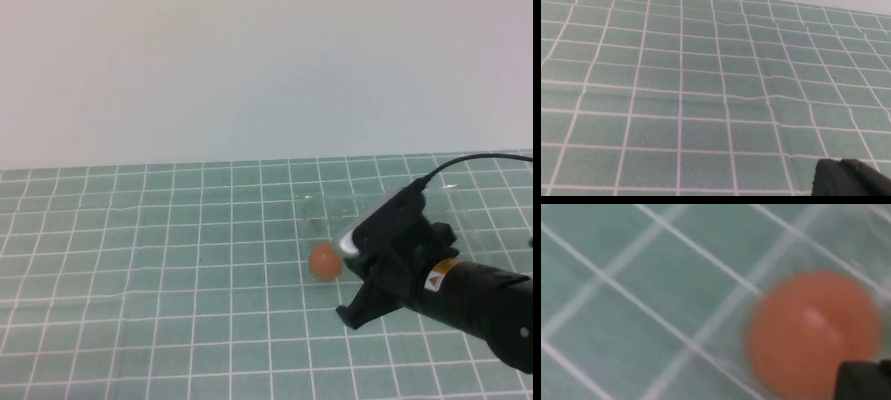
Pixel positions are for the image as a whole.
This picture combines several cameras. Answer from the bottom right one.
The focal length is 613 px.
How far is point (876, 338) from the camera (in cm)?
23.8
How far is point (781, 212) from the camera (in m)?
0.292
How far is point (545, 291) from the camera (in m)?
0.252
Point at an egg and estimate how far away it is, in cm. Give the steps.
Position in the image: (813, 333)
Opposite edges: (760, 381), (861, 285)
Size in pixels = √((861 − 760)² + (381 − 285)²) = 139 px
Physical size ≈ 5.5 cm
Depth = focal length × physical size / size in pixels = 613 × 5.5 / 139 = 24.3 cm
